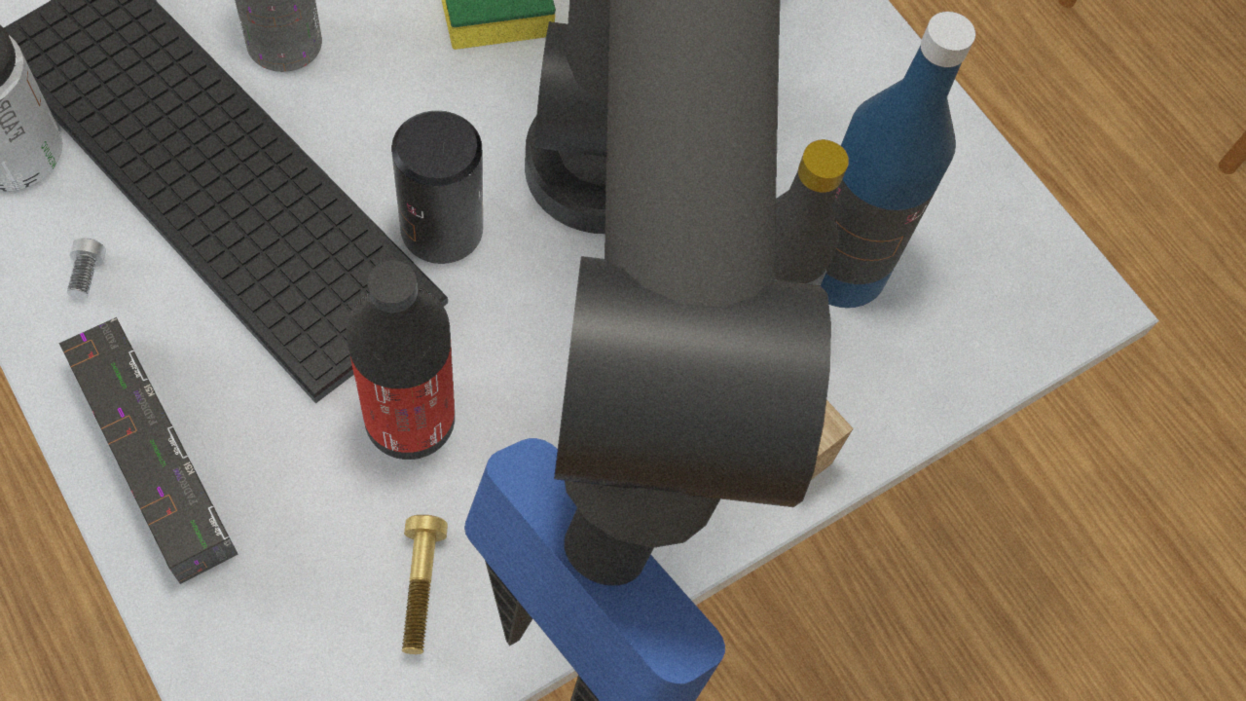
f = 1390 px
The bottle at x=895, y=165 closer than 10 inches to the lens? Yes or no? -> no
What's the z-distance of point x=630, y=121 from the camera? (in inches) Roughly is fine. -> 23
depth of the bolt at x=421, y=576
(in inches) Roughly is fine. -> 38
